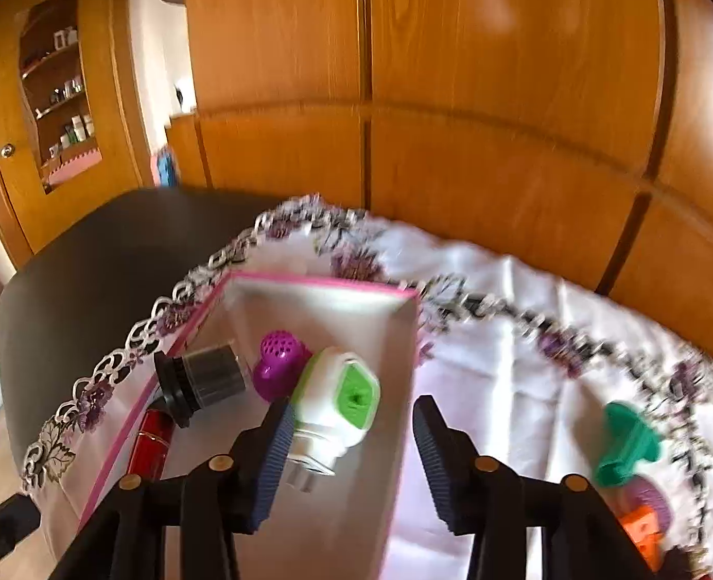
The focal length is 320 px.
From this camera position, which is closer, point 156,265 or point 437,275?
point 437,275

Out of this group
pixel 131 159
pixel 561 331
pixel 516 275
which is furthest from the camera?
pixel 131 159

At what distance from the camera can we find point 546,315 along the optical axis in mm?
293

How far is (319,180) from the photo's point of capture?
501 mm

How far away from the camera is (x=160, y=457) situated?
16.7cm

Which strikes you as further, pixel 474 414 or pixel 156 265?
pixel 156 265

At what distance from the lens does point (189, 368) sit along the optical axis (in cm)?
19.1

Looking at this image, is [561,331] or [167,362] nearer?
[167,362]

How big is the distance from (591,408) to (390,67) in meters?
0.441

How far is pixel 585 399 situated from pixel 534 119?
307mm

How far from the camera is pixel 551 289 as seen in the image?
0.325 metres

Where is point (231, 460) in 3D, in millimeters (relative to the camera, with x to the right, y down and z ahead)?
(-35, 46, 73)

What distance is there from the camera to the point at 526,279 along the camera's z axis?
1.118 ft

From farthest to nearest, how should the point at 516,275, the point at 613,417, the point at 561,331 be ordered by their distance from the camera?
1. the point at 516,275
2. the point at 561,331
3. the point at 613,417

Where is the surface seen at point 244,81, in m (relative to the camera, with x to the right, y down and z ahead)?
(-0.190, -0.366, 0.439)

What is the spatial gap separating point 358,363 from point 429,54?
14.39 inches

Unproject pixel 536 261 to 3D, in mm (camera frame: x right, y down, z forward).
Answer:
(252, -45, 394)

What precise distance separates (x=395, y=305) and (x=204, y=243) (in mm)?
302

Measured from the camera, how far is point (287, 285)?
29.6cm

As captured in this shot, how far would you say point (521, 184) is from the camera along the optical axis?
0.349m

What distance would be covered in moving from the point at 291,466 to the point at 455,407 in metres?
0.128

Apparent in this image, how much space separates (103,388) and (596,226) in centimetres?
59.3

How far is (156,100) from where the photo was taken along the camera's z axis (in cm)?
122.8
